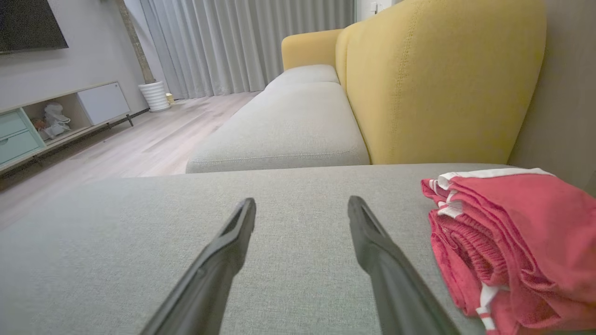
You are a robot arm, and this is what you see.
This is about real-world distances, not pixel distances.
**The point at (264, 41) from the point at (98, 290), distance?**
about 3.849 m

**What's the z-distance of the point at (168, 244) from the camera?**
about 0.314 m

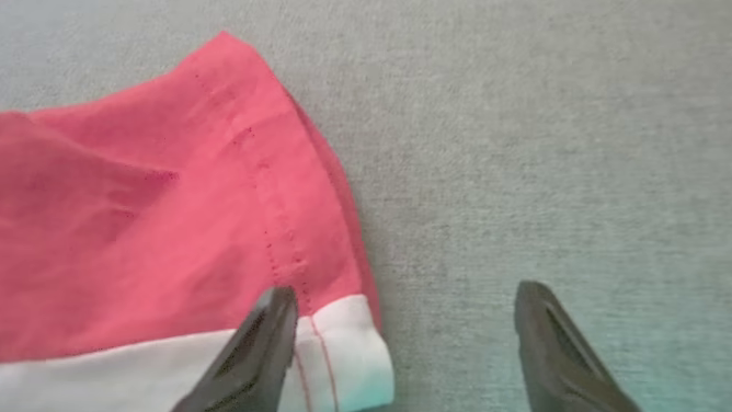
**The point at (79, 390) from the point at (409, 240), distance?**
about 0.085 m

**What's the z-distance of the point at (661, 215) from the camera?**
about 0.137 m

